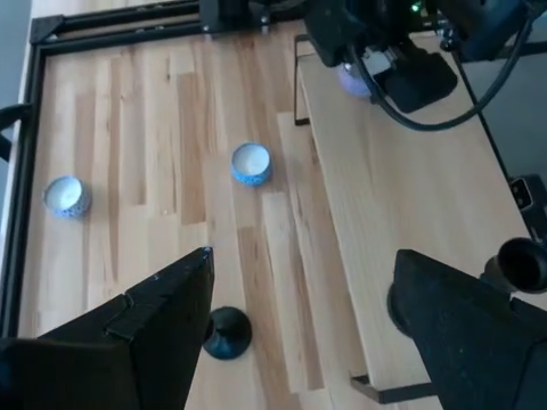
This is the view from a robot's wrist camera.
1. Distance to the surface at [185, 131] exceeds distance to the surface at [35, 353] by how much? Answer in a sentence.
Along the optical axis, the surface at [185, 131] lies beyond the surface at [35, 353] by 0.592 m.
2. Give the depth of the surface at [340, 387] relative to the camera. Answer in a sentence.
The image puts the surface at [340, 387] at a depth of 0.471 m.
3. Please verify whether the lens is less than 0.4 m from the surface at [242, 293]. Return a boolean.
False
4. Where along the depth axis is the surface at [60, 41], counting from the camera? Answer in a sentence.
The surface at [60, 41] lies at roughly 0.694 m from the camera.
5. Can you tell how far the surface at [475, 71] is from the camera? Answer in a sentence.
The camera is separated from the surface at [475, 71] by 1.783 m.
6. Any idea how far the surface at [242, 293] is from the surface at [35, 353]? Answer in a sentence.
A string stretched from the surface at [242, 293] to the surface at [35, 353] would measure 0.498 m.
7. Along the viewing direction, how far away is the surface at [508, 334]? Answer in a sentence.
The estimated depth of the surface at [508, 334] from the camera is 0.061 m.
